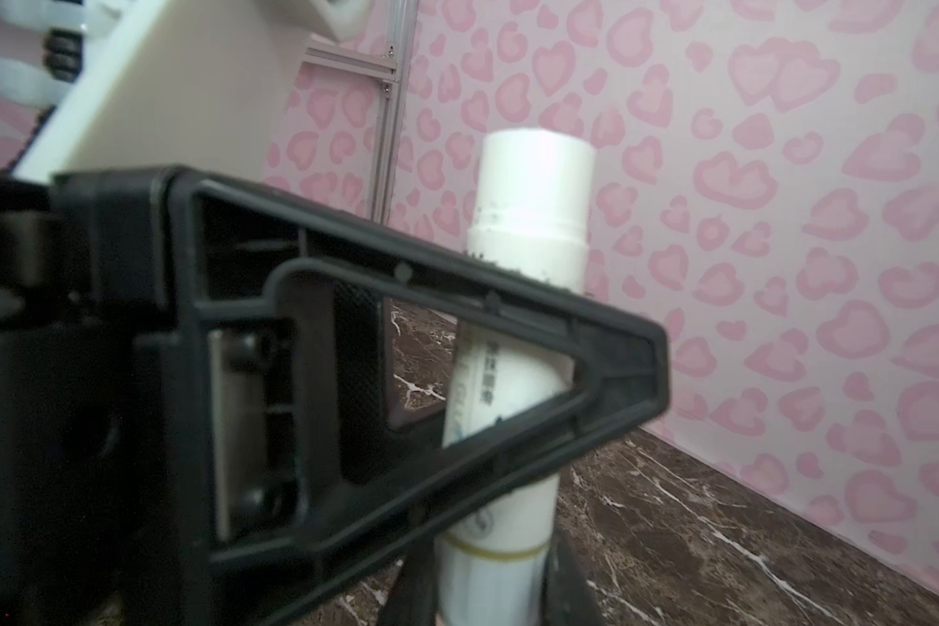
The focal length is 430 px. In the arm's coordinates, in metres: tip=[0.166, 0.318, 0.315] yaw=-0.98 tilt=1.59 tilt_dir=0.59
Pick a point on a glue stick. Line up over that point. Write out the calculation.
Glue stick: pixel (527, 202)
Where the gripper would land: (478, 521)
Error right in the picture ~ -0.002 m
Error up in the picture ~ 0.016 m
Picture right, in the arm's axes = (cos(yaw), sin(yaw)) = (cos(-0.98), sin(-0.98)) = (0.557, -0.830)
Picture up, in the arm's axes = (-sin(yaw), cos(yaw)) = (0.830, 0.557)
Move = error right * picture right + error up * picture up = -0.002 * (0.557, -0.830) + 0.016 * (0.830, 0.557) = (0.012, 0.011) m
Goal = tip + move = (0.166, 0.318) + (0.012, 0.011) = (0.178, 0.329) m
Distance to move = sqrt(0.012**2 + 0.011**2) = 0.016 m
Lined up already (within 0.02 m)? 0.016 < 0.02, so yes
